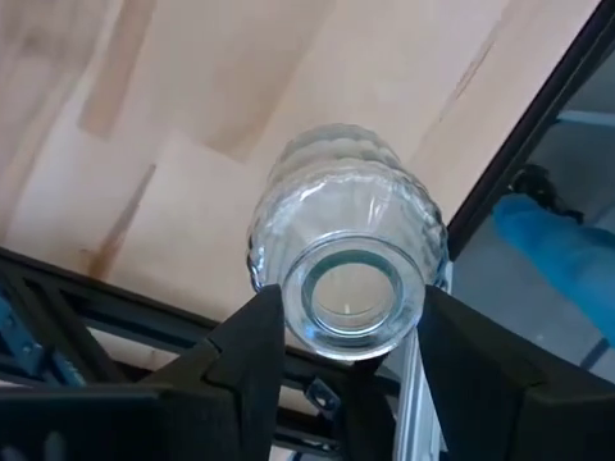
The surface at <51, 296> is how far from the surface at <262, 406> in m? Leave out the unit. 0.194
Give me the range from the camera to the surface at <423, 442>. (Unit: m) Leave out the unit. 0.243
Range to the surface at <262, 406> in m? Leave out the unit. 0.079
Could you estimate how far the surface at <294, 421> is from the camera in m? Leave out the unit. 0.300
Checking: how far is the surface at <51, 296> from my camera right now in m? Leave out the unit. 0.225
Less than 0.48 m between the lens and the surface at <532, 181>? True or false? False
what depth is the surface at <39, 118> at
(Unit: m) Leave out the unit. 0.217
